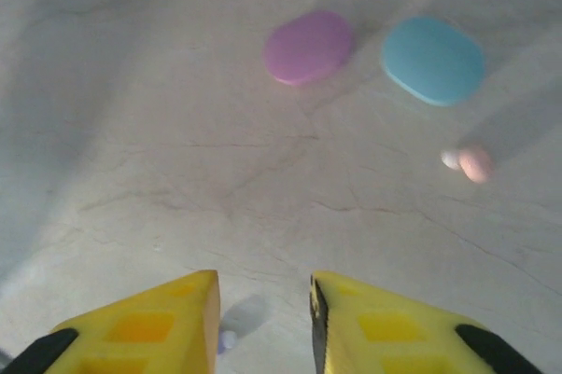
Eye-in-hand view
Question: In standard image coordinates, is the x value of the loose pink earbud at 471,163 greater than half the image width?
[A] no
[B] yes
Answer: B

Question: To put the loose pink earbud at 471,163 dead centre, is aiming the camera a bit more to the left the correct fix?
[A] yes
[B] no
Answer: B

